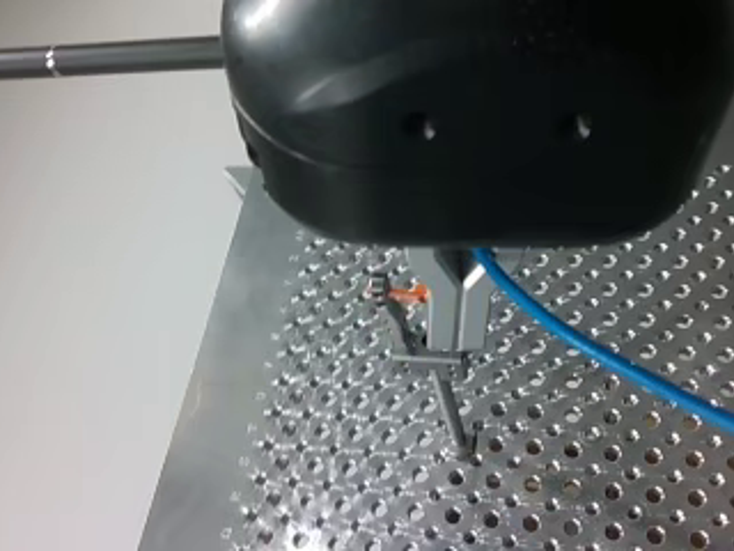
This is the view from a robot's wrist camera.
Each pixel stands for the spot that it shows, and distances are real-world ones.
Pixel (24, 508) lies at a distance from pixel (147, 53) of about 89 centimeters.
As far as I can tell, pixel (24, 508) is 121 centimeters from the camera.
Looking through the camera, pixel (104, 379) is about 132 centimeters away.
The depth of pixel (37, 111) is 176 centimeters.
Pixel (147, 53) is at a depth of 67 centimeters.
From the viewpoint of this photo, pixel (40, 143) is 170 centimeters away.
